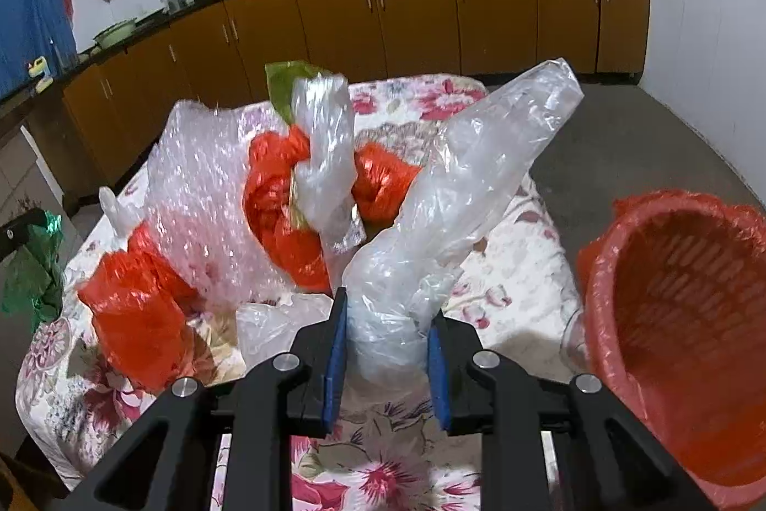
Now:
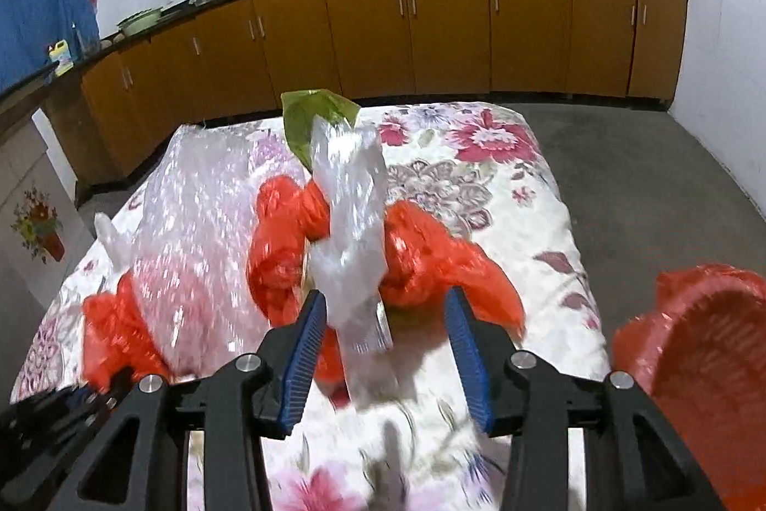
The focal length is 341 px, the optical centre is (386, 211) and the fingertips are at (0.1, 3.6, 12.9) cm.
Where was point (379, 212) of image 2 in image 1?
[348, 132]
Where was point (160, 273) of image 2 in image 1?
[170, 213]
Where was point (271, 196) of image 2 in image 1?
[261, 145]
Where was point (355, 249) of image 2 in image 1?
[330, 160]
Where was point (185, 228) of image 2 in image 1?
[189, 176]
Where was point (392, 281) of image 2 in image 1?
[364, 195]
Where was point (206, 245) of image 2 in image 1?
[207, 191]
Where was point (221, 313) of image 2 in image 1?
[223, 245]
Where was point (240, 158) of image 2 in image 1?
[230, 127]
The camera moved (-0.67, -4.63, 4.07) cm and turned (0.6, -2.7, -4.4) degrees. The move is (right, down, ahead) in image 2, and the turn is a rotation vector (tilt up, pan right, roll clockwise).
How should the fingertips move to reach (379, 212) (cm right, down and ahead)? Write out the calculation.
In image 1: (348, 132)
Lens distortion: small
With the camera's turn undone = (348, 132) rotated by (-0.6, 2.7, 4.4) degrees = (370, 134)
Disparity in y = 134 - 212 = -78 px
Pixels from centre = 134 - 211 = -77 px
Depth = (focal length · move down - pixels from centre · move ahead) / disparity = (341 · (-4.63) - (-77) · 4.07) / (-78) = (-1578.83 - (-313.39)) / (-78) = -1265.44 / (-78) = 16.2 cm
Right of the camera = (x - centre x) · depth / focal length = (379 - 386) · 16.2 / 341 = -0.3 cm
Down from the camera = (y - centre y) · depth / focal length = (212 - 211) · 16.2 / 341 = 0.0 cm
From the fingertips = (right, down, depth) - fingertips = (-0.3, 0.0, 16.2) - (0.1, 3.6, 12.9) = (-0.4, -3.6, 3.3) cm
Would the fingertips close on that exact spot? no
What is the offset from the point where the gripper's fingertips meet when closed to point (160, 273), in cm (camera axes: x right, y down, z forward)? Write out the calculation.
In image 1: (170, 213)
Lens distortion: too large to triangulate
Depth by eye ≈ 17.1 cm
Right of the camera ≈ -13.7 cm
Down from the camera ≈ 3.8 cm
From the fingertips = (right, down, depth) - fingertips = (-13.7, 3.8, 17.1) - (0.1, 3.6, 12.9) = (-13.8, 0.2, 4.2) cm
Would the fingertips close on that exact spot? no
